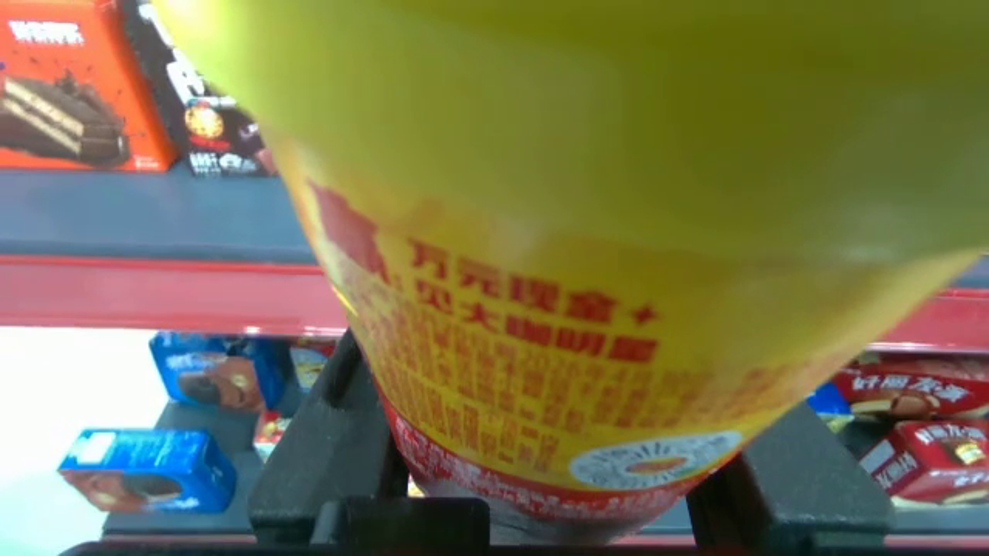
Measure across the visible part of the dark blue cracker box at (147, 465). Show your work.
Real size ≈ 8.8 cm
Opposite edges: (147, 430), (147, 510)
Size in the image = 510 - 430 = 80 px
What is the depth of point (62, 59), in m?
0.271
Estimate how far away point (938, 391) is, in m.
0.665
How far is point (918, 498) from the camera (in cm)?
63.2
